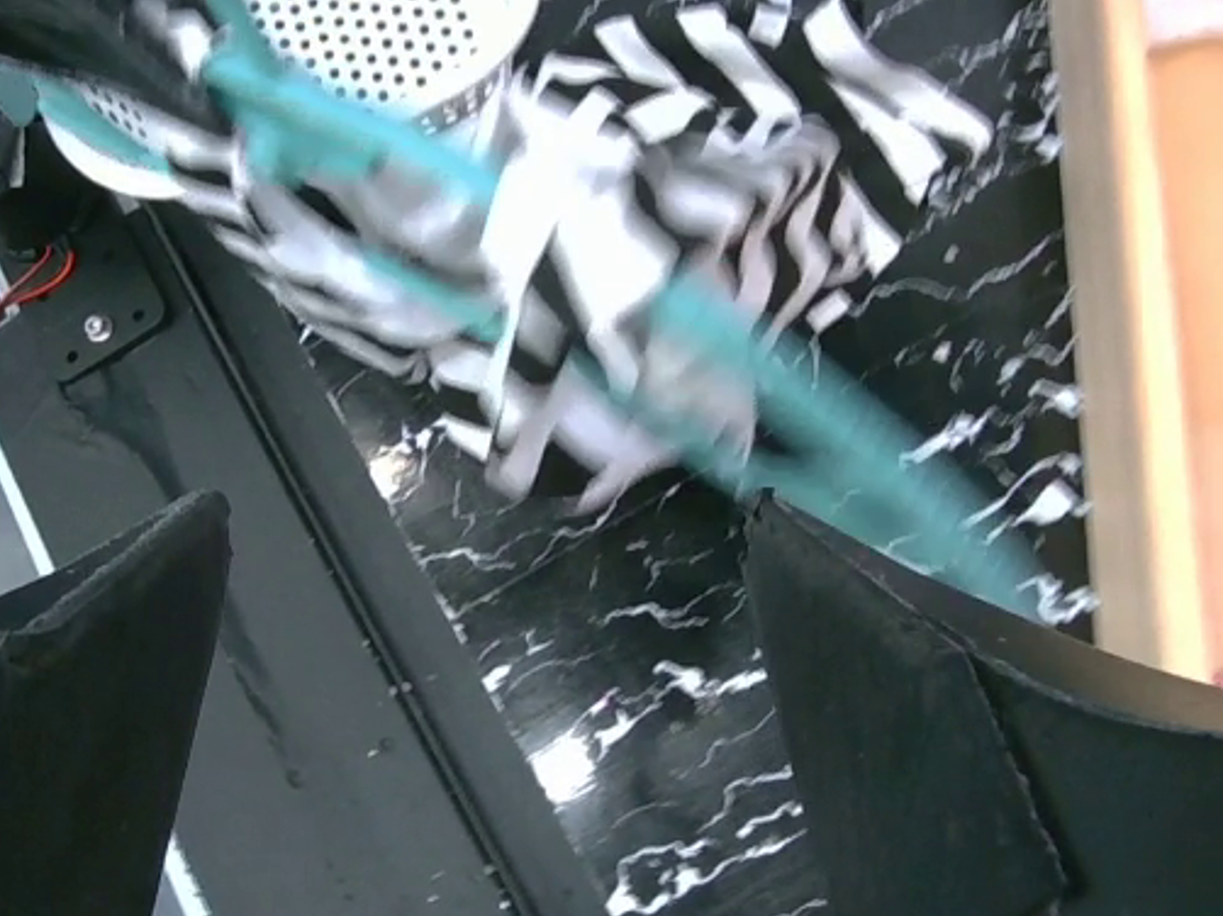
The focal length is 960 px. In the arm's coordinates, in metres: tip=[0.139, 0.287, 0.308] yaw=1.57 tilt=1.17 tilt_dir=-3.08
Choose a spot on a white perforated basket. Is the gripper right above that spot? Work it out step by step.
White perforated basket: at (417, 40)
Where the gripper would land: (586, 624)
Offset right in the picture ≈ -0.077 m
Offset up in the picture ≈ 0.304 m
Picture right, in the arm's axes = (cos(yaw), sin(yaw)) = (cos(1.57), sin(1.57)) = (0.001, 1.000)
Picture up, in the arm's axes = (-sin(yaw), cos(yaw)) = (-1.000, 0.001)
Move = offset right × picture right + offset up × picture up = -0.077 × (0.001, 1.000) + 0.304 × (-1.000, 0.001) = (-0.304, -0.077) m
New position = tip + move = (0.139, 0.287) + (-0.304, -0.077) = (-0.165, 0.210) m
Distance to move = √((-0.304)² + (-0.077)²) = 0.314 m
Lined up (within 0.02 m)? 0.314 ≥ 0.02, so no
